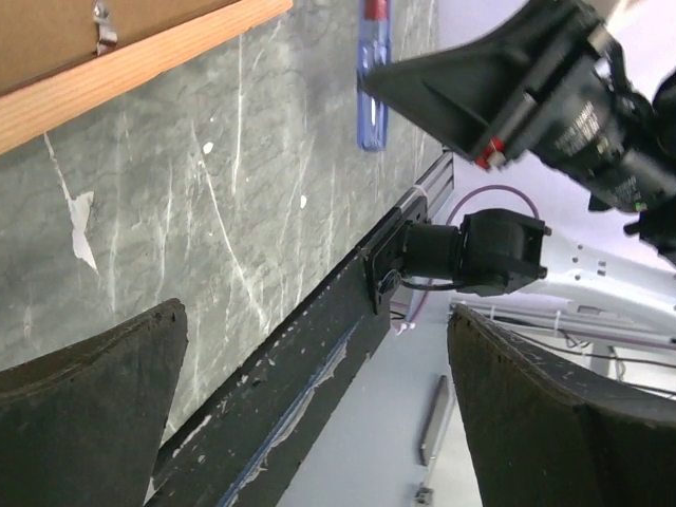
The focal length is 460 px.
Q1. To grab the small metal clip near 107,36, do I steer left or right?
A1. Left

Q2. How far is it, along the gripper's heading, from the fingertips to the small metal clip near 107,36?
A2. About 3.6in

Q3. You're trying to reach the screwdriver near 374,41. Move left or right?
A3. Right

Q4. Would a 3in advance of the TCP along its approach vector fall short of the screwdriver near 374,41?
A4. Yes

